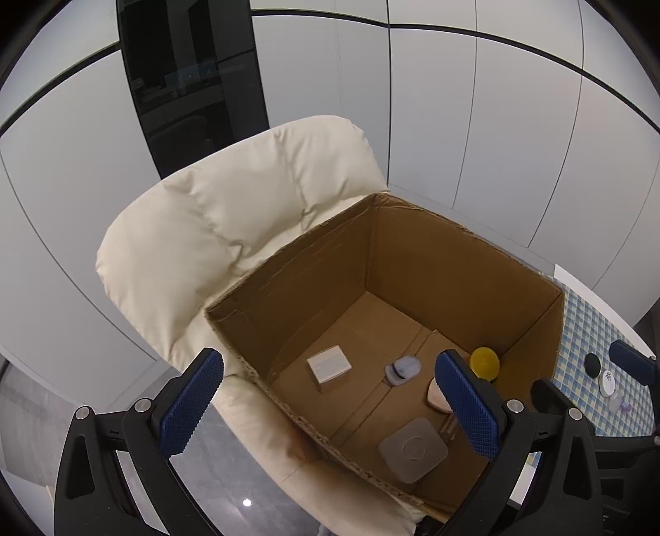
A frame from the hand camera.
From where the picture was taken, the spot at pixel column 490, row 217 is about one hundred nine centimetres away.
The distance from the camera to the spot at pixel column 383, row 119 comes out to one hundred ten centimetres.
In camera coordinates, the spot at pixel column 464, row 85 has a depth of seventy-five centimetres.
